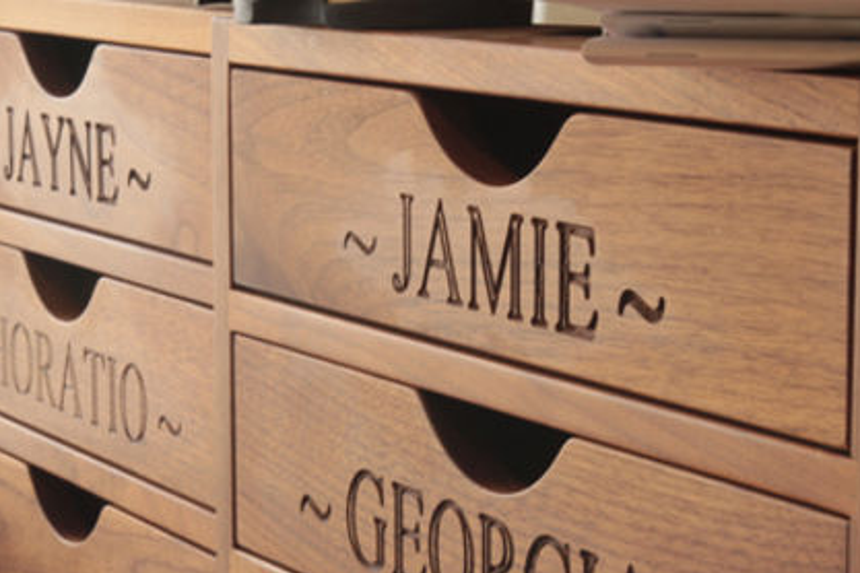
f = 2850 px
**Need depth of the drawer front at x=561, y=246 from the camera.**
1.22 metres

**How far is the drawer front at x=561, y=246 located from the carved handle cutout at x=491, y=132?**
0.14 metres

